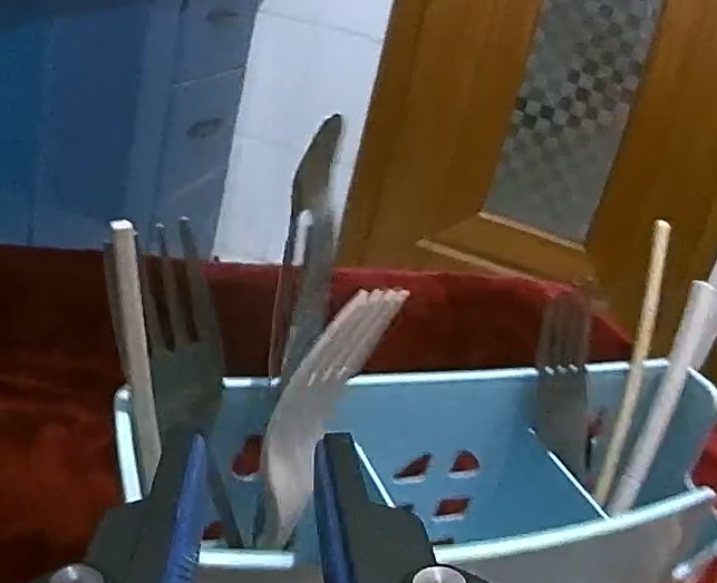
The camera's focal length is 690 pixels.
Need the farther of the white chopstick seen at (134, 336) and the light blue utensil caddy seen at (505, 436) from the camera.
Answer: light blue utensil caddy
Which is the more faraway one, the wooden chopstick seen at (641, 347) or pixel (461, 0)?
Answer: pixel (461, 0)
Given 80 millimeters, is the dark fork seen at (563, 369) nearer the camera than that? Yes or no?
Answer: no
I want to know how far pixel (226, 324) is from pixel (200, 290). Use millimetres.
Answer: 247
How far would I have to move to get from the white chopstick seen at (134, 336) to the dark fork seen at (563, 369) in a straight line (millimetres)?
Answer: 124
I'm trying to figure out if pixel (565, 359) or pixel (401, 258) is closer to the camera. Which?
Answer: pixel (565, 359)
